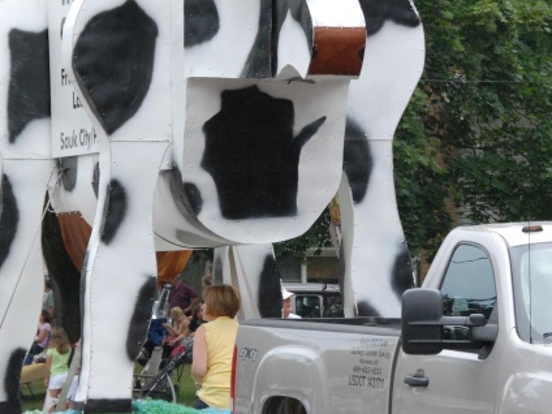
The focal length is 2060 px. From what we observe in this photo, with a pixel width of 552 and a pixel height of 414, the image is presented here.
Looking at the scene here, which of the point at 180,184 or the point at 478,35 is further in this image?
the point at 478,35

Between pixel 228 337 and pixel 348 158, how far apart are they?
152cm

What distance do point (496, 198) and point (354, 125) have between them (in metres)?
17.4

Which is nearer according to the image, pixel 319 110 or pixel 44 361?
pixel 319 110

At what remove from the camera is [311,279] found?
4286 centimetres

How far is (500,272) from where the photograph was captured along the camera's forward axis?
387 inches

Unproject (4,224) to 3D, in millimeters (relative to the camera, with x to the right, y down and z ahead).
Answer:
(-2019, 130, 15386)

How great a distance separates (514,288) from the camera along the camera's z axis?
9698 mm

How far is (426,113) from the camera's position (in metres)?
30.5

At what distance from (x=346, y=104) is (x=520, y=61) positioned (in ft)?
55.9

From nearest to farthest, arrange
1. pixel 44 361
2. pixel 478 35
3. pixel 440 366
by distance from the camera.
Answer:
pixel 440 366
pixel 44 361
pixel 478 35

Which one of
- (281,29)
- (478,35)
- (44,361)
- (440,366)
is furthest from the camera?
(478,35)

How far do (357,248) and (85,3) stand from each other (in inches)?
96.3

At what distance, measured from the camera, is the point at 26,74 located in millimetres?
15433

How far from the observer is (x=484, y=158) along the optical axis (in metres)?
31.5

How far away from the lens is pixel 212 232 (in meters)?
14.0

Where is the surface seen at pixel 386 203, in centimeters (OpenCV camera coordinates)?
(75, -2, 1406)

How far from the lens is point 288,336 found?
1167cm

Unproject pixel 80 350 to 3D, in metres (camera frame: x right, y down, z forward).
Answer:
(-1.33, 0.97, 13.99)

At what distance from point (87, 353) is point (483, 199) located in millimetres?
18548

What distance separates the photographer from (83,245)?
15984 mm

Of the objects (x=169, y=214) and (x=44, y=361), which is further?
(x=44, y=361)

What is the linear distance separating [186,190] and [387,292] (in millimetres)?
1526
